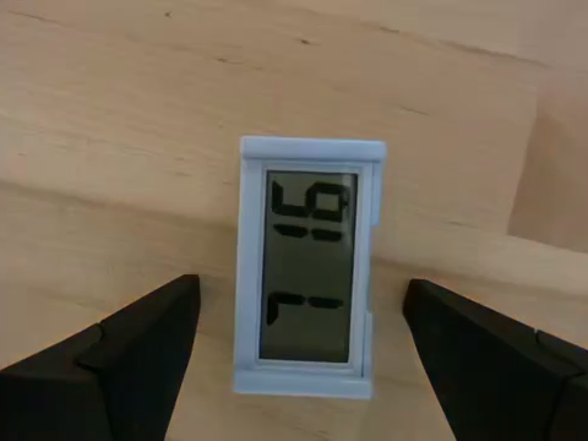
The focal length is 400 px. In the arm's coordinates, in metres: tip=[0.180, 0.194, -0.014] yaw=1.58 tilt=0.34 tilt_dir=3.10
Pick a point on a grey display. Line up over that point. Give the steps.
Grey display: at (312, 266)
Where the gripper would land: (302, 293)
Offset right in the image ≈ 0.001 m
Offset up in the image ≈ 0.009 m
Image right, in the arm's axes = (cos(yaw), sin(yaw)) = (cos(1.58), sin(1.58)) = (-0.009, 1.000)
Image up, in the arm's axes = (-sin(yaw), cos(yaw)) = (-1.000, -0.009)
Move = offset right * image right + offset up * image up = 0.001 * (-0.009, 1.000) + 0.009 * (-1.000, -0.009) = (-0.009, 0.001) m
New position = tip + move = (0.180, 0.194) + (-0.009, 0.001) = (0.171, 0.195) m
Distance to move = sqrt((-0.009)^2 + 0.001^2) = 0.009 m
Lined up to begin with (within 0.02 m)? 0.009 < 0.02, so yes
